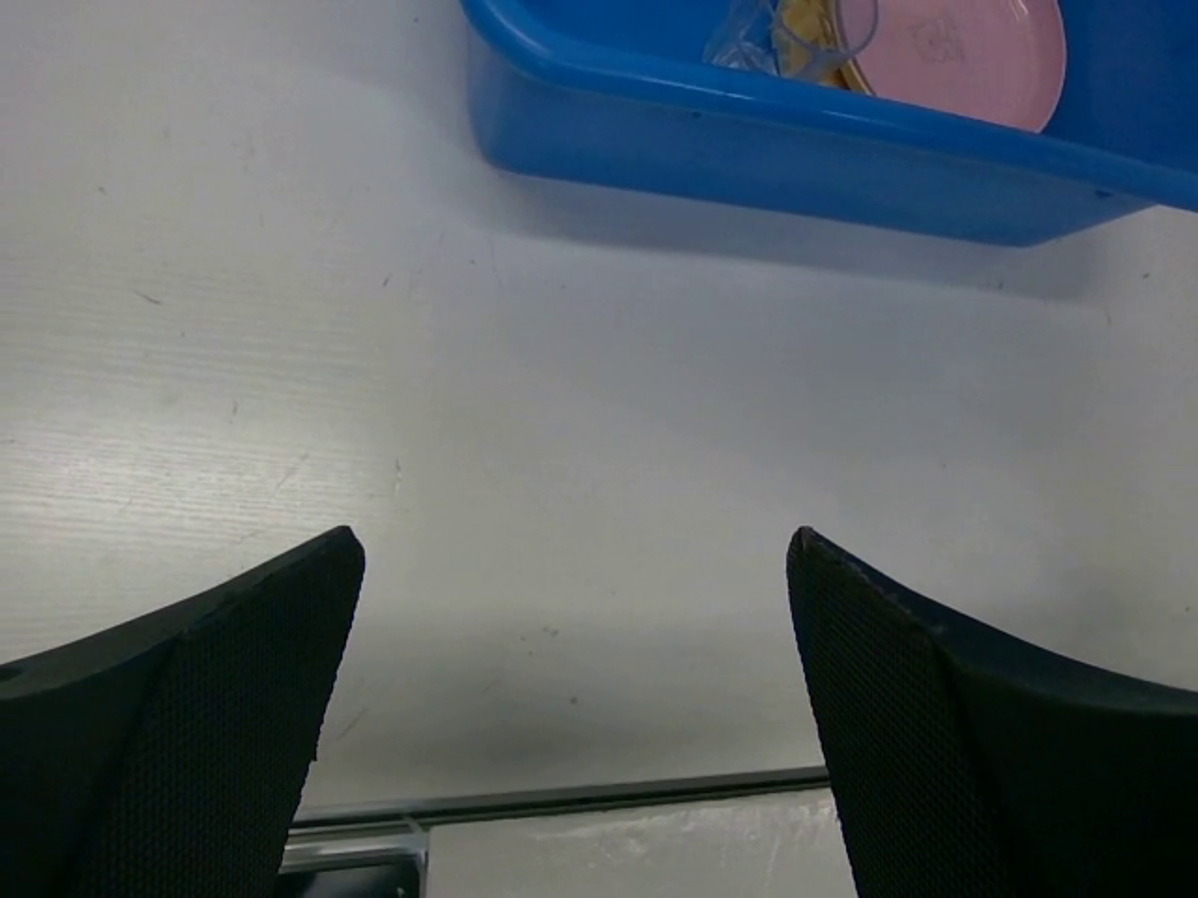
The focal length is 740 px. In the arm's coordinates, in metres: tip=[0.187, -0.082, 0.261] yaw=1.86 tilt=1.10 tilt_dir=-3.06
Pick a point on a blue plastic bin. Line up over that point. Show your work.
Blue plastic bin: at (592, 92)
Spot straight below the gripper: (411, 568)
Offset right in the picture ~ 0.047 m
Offset up in the picture ~ 0.193 m
Picture right, in the arm's axes = (cos(yaw), sin(yaw)) = (cos(1.86), sin(1.86)) = (-0.285, 0.958)
Picture up, in the arm's axes = (-sin(yaw), cos(yaw)) = (-0.958, -0.285)
Move = offset right * picture right + offset up * picture up = 0.047 * (-0.285, 0.958) + 0.193 * (-0.958, -0.285) = (-0.198, -0.010) m
New position = tip + move = (0.187, -0.082) + (-0.198, -0.010) = (-0.011, -0.092) m
Length of the move = sqrt((-0.198)**2 + (-0.010)**2) = 0.198 m
Already lined up (within 0.02 m)? 0.198 >= 0.02, so no
